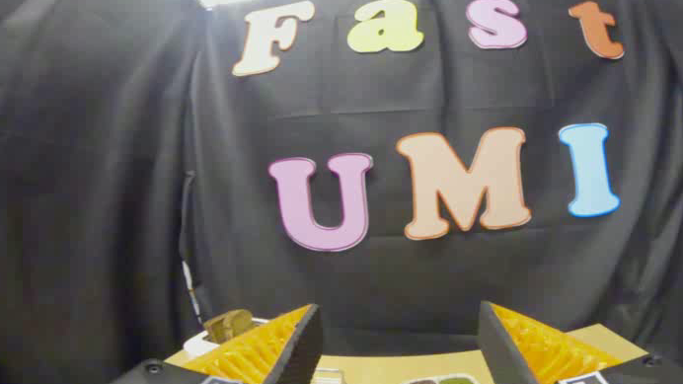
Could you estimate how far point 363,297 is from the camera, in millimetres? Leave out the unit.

797

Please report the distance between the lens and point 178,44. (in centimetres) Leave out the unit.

93

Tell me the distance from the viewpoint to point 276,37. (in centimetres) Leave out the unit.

91

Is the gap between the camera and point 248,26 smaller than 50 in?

yes

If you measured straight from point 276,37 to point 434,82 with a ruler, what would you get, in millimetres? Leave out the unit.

531

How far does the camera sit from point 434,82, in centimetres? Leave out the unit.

78

